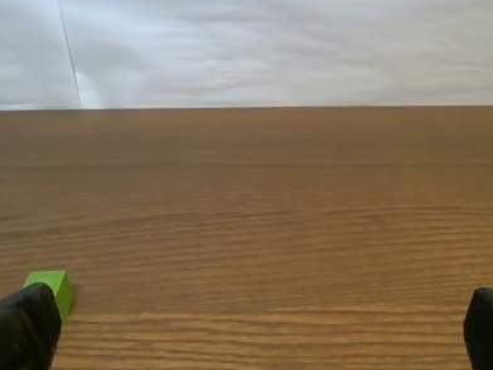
Tell me whether the green cube sits left of the fingers. Yes or no?
Answer:
Yes
How far does the TCP still need to travel forward to reach the level of the green cube?
Answer:
0.136 meters
